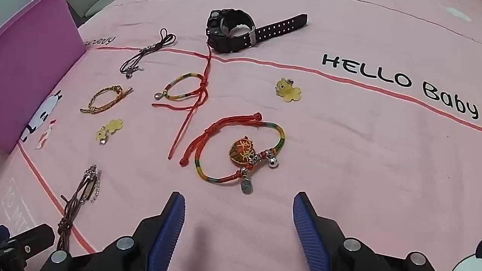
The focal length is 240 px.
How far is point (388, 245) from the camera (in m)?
0.117
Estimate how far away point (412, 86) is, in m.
0.190
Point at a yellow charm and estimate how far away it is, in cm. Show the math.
Location: (285, 89)
Opposite edges: (278, 81), (297, 100)
Apparent span = sqrt((297 - 278)^2 + (100 - 81)^2) = 27 px
True span ≈ 2.5 cm
Distance from the camera = focal length * true span / apparent span = 240 * 2.5 / 27 = 22.2 cm
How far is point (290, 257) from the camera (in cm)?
12.7
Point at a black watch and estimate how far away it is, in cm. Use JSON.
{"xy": [223, 20], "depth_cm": 27.4}
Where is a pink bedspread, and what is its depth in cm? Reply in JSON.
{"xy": [433, 165], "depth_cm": 14.0}
